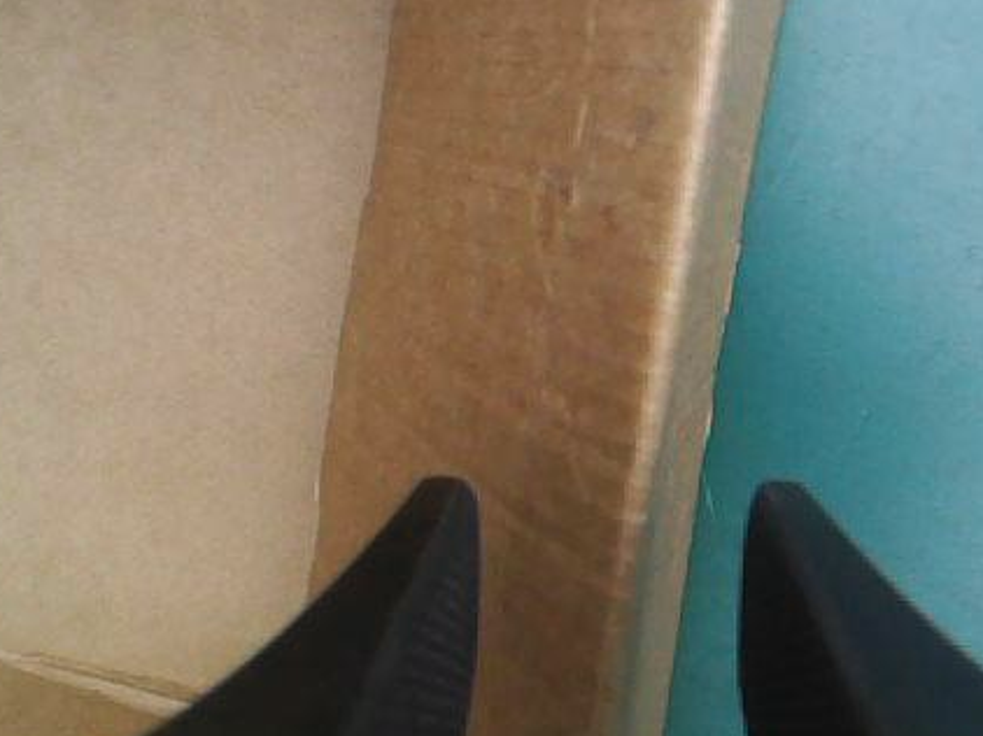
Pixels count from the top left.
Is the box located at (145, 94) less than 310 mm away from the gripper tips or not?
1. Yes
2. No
1.
